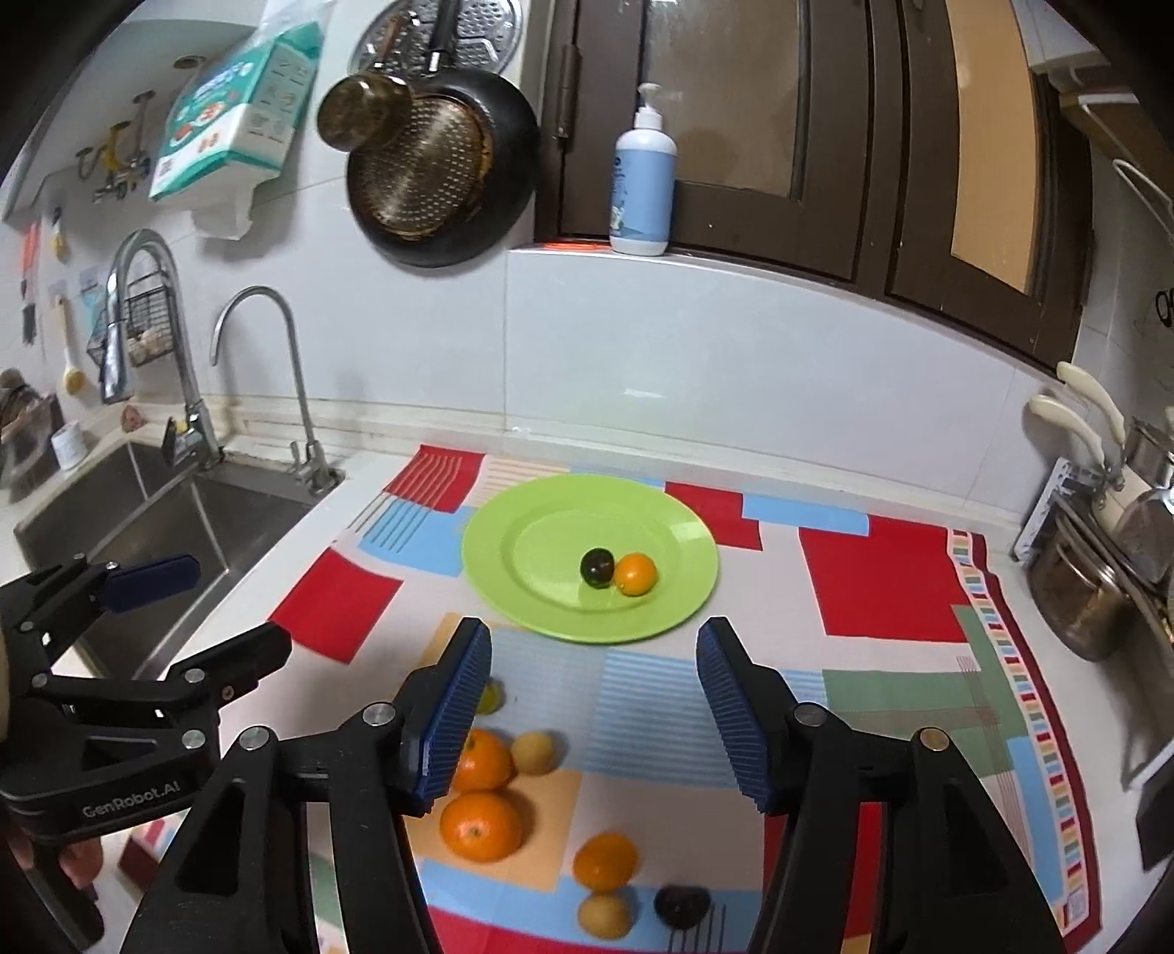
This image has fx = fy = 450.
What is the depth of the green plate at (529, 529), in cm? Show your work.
Real span ≈ 21.5 cm
Opposite edges: (461, 546), (719, 572)
Span in pixels = √((719 - 461)² + (572 - 546)²) = 259 px
Distance from the camera = focal length × real span / span in pixels = 450 × 21.5 / 259 = 37.4 cm
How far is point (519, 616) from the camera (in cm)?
31.2
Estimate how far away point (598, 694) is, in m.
0.281
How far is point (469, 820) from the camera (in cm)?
17.2
